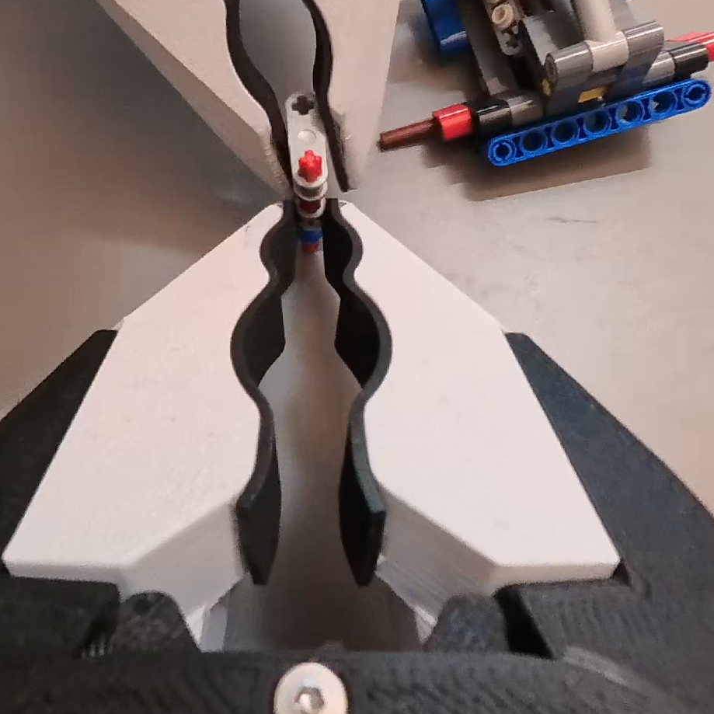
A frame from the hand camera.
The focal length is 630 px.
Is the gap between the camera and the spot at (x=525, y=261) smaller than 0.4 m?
yep
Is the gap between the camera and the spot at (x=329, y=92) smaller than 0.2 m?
yep
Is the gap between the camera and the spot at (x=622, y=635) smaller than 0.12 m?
yep
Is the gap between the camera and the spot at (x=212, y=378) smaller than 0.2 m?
yep
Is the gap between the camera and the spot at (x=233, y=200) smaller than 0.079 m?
nope
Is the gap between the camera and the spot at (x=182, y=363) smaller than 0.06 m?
nope
